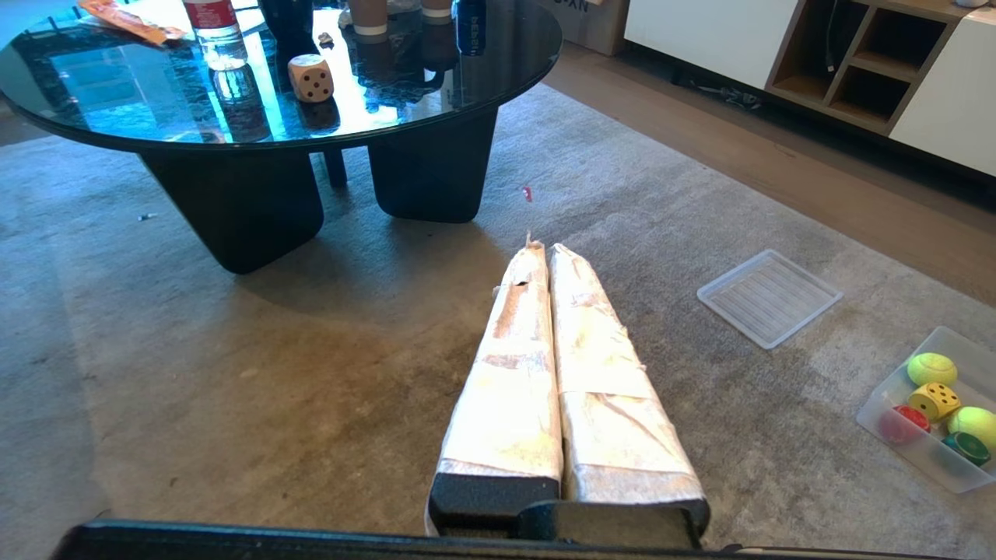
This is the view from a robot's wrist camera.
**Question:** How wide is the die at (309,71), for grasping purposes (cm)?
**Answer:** 5.4 centimeters.

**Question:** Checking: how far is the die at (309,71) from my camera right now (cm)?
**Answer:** 67.9 centimeters.

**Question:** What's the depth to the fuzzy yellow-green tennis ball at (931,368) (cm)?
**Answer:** 87.9 centimeters.

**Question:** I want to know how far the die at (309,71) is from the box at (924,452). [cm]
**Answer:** 109.4 centimeters.

